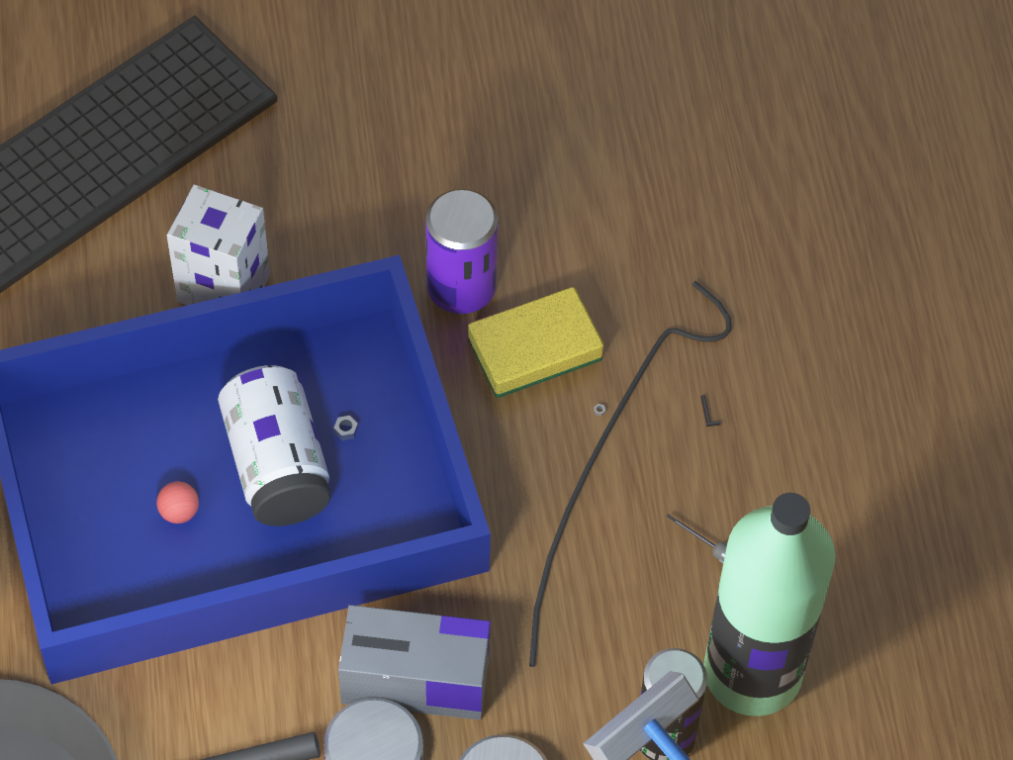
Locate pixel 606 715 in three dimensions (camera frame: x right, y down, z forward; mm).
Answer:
(88, 294, 2432)

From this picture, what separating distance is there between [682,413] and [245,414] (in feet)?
1.34

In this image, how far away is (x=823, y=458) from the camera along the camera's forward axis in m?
2.56

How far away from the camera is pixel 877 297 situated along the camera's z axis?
265.1 cm

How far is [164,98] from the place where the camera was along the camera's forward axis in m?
2.73

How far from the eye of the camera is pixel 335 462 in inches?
100.32

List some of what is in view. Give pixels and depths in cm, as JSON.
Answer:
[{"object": "ball", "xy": [177, 502], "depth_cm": 248.5}, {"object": "bottle", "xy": [768, 607], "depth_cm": 224.4}]

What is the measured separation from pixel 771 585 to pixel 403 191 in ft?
2.18

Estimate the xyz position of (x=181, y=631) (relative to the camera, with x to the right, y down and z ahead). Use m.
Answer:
(-0.283, 0.219, 2.423)

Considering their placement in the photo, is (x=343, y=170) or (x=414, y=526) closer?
(x=414, y=526)

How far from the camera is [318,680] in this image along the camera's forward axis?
2444mm

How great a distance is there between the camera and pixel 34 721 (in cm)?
240.4

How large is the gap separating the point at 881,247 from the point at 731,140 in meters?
0.19

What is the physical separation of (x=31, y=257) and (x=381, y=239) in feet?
1.09

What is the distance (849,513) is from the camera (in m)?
2.54

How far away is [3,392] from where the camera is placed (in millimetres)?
2556

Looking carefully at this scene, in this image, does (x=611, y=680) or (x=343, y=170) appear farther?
(x=343, y=170)

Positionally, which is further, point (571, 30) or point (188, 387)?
point (571, 30)
